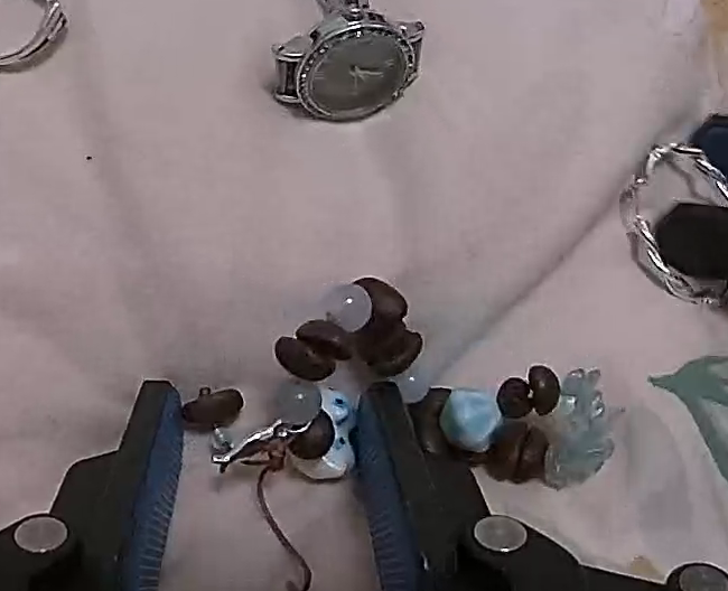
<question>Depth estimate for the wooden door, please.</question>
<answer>wooden door not visible</answer>
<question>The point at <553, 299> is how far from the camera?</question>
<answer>approx. 11.4 centimeters</answer>
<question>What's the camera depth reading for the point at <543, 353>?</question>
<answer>approx. 11.0 centimeters</answer>
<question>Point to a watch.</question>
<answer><341, 45></answer>
